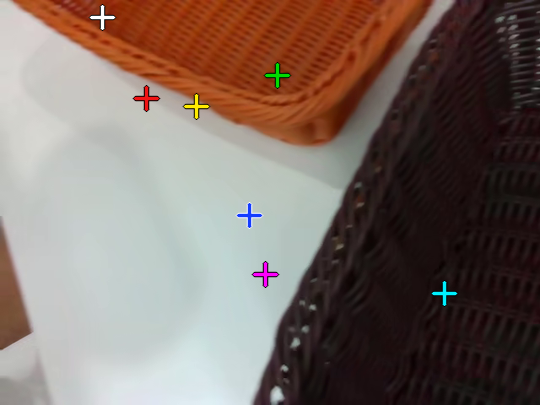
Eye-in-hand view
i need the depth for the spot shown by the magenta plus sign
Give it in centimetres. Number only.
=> 30.8
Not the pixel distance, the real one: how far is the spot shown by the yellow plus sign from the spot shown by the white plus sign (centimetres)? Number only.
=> 11.6
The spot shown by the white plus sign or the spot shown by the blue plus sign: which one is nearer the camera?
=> spot shown by the blue plus sign
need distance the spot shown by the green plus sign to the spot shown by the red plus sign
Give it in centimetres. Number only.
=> 10.5
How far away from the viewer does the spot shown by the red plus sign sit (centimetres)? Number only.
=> 38.8
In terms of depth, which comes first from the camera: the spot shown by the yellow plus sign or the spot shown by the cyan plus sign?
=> spot shown by the cyan plus sign
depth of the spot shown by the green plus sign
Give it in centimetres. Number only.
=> 35.4
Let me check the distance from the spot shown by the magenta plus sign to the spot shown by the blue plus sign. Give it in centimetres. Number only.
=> 4.2
